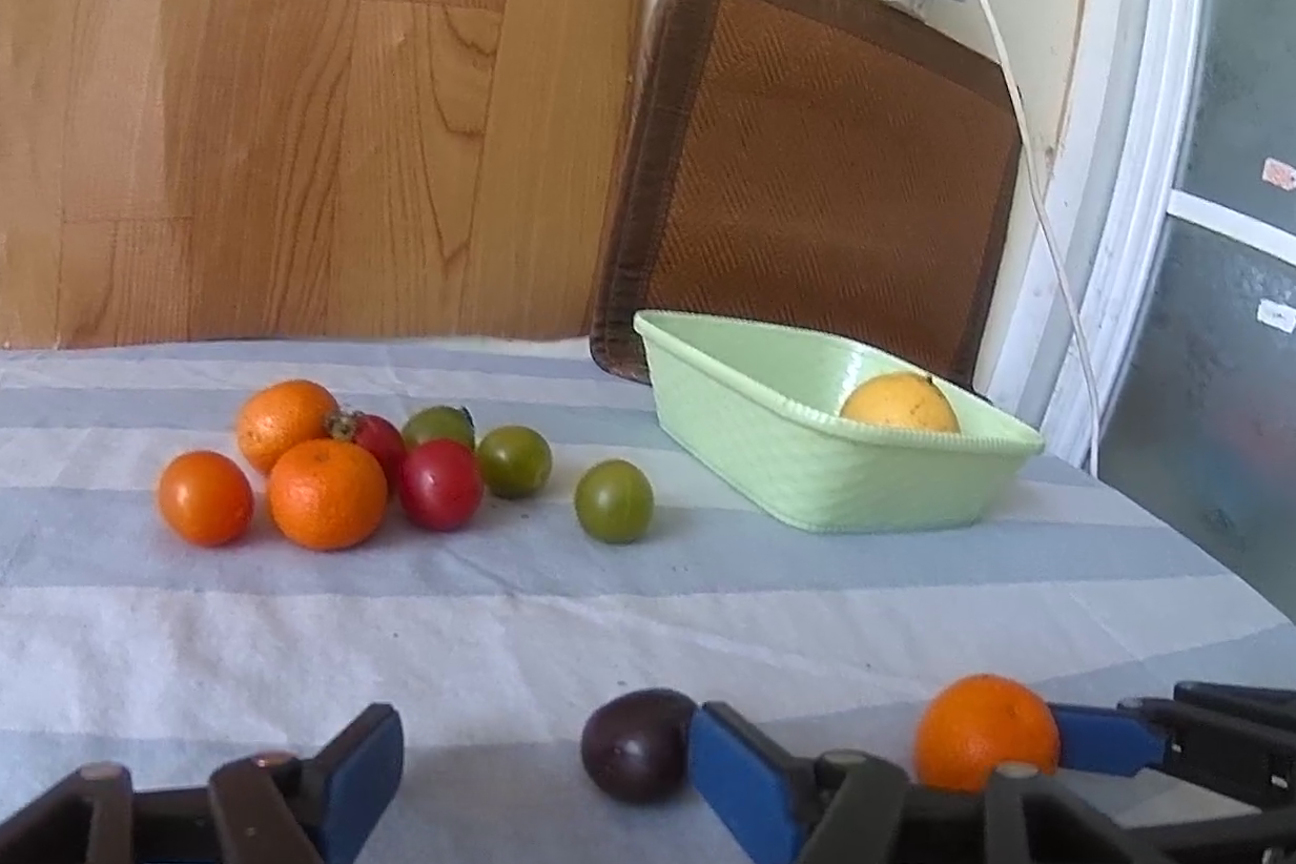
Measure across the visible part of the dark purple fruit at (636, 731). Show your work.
Real span ≈ 2.5 cm
Edges: (629, 802), (641, 690)
Span in pixels = √((641 − 629)² + (802 − 690)²) = 113 px
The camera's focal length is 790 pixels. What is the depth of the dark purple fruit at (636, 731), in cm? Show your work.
Depth = focal length × real span ÷ span in pixels = 790 × 2.5 ÷ 113 = 17.5 cm
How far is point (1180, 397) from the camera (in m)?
0.509
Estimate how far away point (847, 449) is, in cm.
28.0
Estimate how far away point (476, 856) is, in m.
0.152
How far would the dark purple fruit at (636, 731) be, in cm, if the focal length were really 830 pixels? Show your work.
Depth = focal length × real span ÷ span in pixels = 830 × 2.5 ÷ 113 = 18.4 cm
